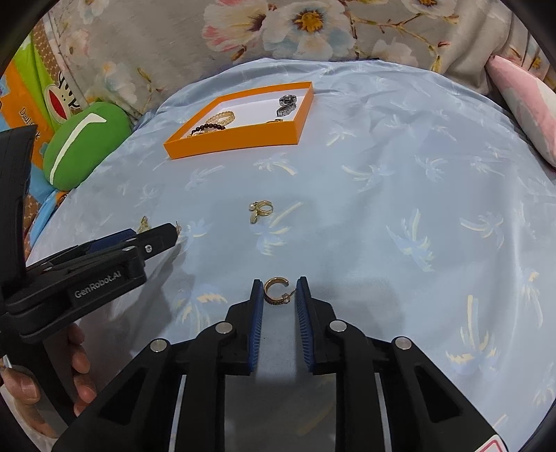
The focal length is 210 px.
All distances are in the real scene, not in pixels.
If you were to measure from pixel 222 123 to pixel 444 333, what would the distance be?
0.401 metres

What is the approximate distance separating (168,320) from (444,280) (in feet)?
0.620

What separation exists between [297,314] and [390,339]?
0.056 meters

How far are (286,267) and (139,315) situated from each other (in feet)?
0.402

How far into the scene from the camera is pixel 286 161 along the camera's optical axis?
221 mm

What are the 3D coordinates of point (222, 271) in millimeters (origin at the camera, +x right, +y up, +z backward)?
(-40, -27, -148)

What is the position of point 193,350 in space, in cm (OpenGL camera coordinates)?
(-3.0, -4.1, -6.2)

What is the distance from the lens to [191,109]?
0.432 m

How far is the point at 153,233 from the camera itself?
0.132 m

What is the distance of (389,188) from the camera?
0.540 feet

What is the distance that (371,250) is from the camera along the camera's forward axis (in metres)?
0.134

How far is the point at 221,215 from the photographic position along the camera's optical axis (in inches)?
7.34

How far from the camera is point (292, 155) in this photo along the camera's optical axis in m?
0.226

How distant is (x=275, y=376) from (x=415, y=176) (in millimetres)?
199

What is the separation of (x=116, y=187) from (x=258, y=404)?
395 millimetres

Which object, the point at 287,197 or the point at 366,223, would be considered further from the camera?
the point at 287,197

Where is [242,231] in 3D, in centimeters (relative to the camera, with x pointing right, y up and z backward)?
(-3.0, 0.2, -16.9)

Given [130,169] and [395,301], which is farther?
[130,169]

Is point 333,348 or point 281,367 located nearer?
point 333,348

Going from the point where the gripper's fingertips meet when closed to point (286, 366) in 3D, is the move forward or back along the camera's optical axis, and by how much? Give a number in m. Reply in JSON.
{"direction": "back", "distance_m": 0.029}

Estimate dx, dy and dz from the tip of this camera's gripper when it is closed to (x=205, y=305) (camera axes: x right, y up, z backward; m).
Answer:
(-0.051, -0.012, -0.003)

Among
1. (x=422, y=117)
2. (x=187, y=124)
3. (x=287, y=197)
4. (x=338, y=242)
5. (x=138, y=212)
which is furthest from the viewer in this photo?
(x=187, y=124)

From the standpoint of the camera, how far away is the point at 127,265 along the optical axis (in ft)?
0.269

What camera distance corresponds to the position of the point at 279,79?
36.9 centimetres

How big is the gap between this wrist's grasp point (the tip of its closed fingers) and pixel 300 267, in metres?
0.021

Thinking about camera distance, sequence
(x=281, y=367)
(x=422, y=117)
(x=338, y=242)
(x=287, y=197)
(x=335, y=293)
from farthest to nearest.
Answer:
(x=422, y=117)
(x=287, y=197)
(x=338, y=242)
(x=335, y=293)
(x=281, y=367)

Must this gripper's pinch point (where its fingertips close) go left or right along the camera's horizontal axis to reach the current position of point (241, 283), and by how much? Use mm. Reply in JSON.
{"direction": "left", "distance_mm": 26}
